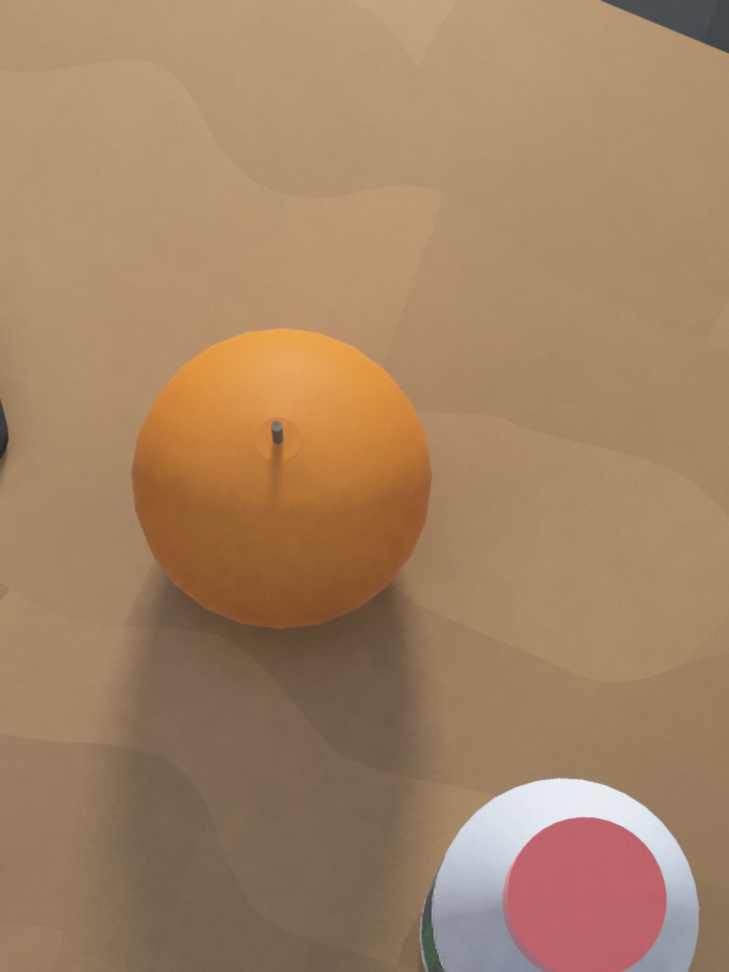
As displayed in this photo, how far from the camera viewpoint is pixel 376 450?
48.1cm

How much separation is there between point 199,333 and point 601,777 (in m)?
0.156

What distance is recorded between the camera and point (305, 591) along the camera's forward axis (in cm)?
48.3

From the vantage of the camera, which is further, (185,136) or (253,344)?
(185,136)

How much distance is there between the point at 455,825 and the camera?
0.518 m

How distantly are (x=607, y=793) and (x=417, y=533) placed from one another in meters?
0.092

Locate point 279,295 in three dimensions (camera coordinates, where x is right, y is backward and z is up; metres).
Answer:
(-0.023, -0.555, 0.051)

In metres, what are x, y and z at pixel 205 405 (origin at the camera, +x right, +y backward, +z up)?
(-0.037, -0.481, 0.018)

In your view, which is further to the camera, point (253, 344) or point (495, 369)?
point (495, 369)

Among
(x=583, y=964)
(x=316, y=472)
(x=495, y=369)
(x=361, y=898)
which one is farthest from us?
(x=495, y=369)

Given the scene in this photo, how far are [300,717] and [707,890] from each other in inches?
4.31

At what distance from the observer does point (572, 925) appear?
1.283ft

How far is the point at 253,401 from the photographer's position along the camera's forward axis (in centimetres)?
47.9

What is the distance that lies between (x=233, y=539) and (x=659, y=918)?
0.138m

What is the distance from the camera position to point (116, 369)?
1.803 feet

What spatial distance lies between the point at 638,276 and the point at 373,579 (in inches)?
4.90

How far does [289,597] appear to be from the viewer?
0.484 meters

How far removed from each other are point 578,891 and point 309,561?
0.382ft

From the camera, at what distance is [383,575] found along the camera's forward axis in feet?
1.619

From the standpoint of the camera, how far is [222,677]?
0.528 metres

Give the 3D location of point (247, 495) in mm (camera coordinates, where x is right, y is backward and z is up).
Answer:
(-27, -473, -2)

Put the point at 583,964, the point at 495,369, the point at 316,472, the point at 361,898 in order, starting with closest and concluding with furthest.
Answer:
1. the point at 583,964
2. the point at 316,472
3. the point at 361,898
4. the point at 495,369

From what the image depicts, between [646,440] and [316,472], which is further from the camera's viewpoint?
[646,440]
